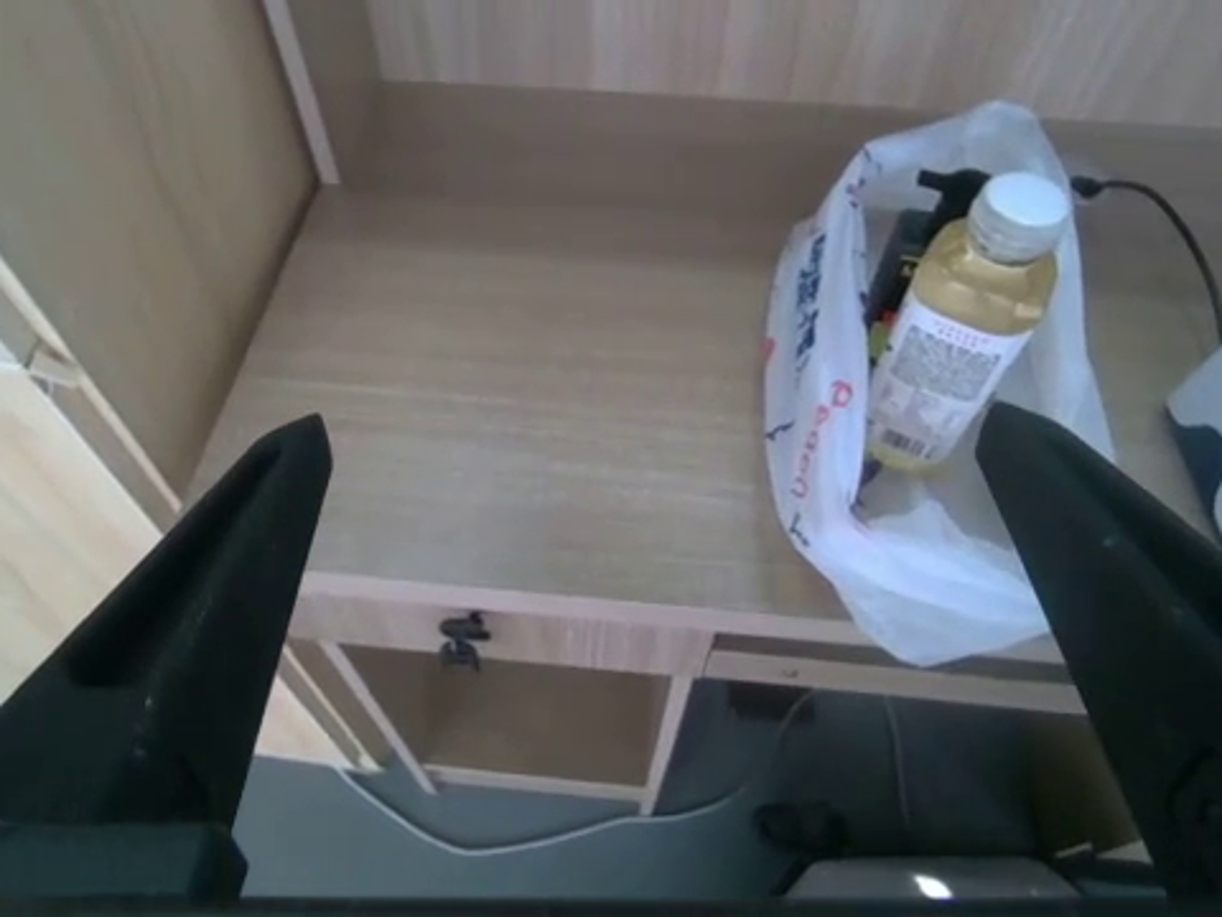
If the image is split into two equal columns numbered 0 and 1 from the right, which holds the bag at column 905, row 543, column 0 or column 1? column 0
Imagine arms parked at each side of the frame. Which arm, right or left, would need to stretch less to reach the bag at column 905, row 543? right
